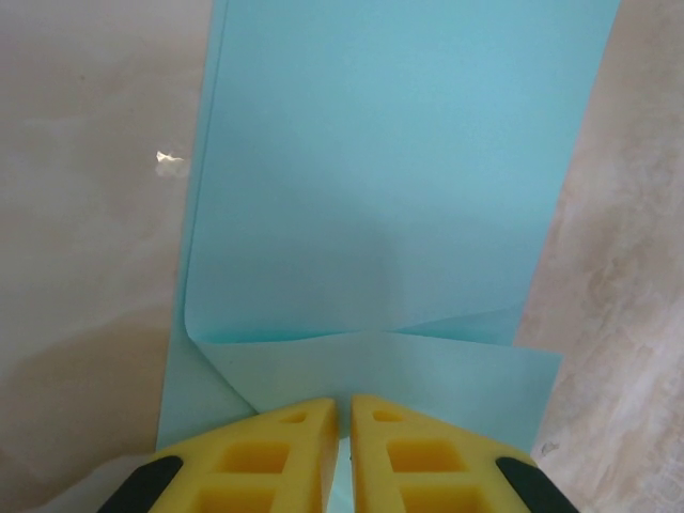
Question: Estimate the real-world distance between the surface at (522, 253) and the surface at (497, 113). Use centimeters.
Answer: Approximately 4.0 cm

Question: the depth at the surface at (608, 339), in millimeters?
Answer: Approximately 162 mm

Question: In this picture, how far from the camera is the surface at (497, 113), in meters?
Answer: Approximately 0.095 m

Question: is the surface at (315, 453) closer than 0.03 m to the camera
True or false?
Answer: False

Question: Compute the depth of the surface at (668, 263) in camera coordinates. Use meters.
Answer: Approximately 0.174 m

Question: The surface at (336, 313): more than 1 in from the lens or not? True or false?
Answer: True

